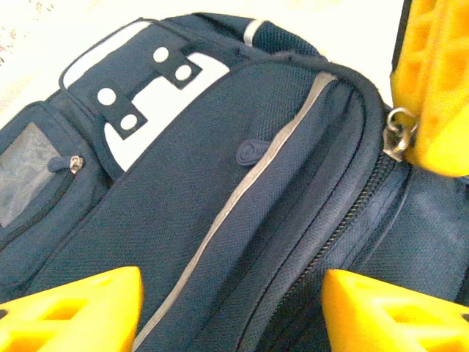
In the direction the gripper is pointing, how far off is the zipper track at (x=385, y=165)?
2.8 cm
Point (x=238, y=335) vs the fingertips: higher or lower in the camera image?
lower
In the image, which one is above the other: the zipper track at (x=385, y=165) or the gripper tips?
the zipper track at (x=385, y=165)
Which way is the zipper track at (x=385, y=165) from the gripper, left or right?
right
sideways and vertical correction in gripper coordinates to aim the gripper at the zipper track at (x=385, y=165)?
right by 5.6 cm, then up by 3.0 cm
